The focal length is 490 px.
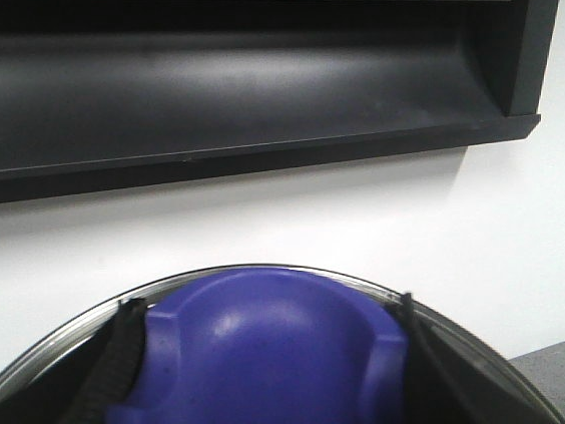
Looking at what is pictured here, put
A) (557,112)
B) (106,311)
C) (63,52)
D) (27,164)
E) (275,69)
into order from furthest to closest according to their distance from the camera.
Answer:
(557,112) → (275,69) → (63,52) → (27,164) → (106,311)

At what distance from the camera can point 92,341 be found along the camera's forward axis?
82 mm

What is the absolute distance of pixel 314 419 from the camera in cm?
9.3

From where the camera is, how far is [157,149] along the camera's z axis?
0.327 meters

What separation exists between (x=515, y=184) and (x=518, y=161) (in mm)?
26

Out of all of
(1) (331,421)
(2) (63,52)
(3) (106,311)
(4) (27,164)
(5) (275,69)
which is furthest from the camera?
(5) (275,69)

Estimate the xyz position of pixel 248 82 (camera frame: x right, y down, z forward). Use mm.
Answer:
(-25, -97, 365)

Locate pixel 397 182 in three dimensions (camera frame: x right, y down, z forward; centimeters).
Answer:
(11.4, -2.9, 49.0)

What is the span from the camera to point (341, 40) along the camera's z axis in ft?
1.312

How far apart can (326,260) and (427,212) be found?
12.1 centimetres

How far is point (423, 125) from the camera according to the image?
411 mm

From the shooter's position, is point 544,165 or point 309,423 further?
point 544,165

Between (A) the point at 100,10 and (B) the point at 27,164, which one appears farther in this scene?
(A) the point at 100,10

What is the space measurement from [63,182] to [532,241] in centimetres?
51.6

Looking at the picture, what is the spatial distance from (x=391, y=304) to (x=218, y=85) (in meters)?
0.267

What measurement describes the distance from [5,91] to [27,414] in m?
0.297

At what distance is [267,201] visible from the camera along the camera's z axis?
1.450 ft

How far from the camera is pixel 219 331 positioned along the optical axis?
0.322 feet

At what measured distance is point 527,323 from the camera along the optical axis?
63.0 cm

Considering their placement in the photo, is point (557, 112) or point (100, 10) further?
point (557, 112)

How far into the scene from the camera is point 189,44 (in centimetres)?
35.3

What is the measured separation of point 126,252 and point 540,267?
0.484 metres

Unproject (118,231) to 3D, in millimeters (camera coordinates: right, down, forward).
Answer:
(-133, 15, 396)
